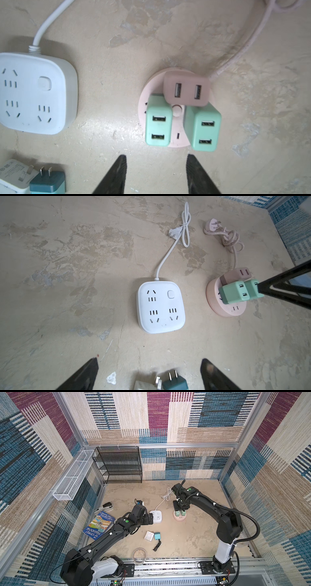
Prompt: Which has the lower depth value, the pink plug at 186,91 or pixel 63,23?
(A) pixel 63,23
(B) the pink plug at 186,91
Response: B

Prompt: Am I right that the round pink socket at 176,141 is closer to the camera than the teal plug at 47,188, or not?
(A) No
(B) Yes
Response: B

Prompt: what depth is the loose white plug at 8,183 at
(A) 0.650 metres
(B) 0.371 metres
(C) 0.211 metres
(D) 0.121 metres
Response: C

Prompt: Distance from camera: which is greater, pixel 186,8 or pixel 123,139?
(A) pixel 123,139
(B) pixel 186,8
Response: A

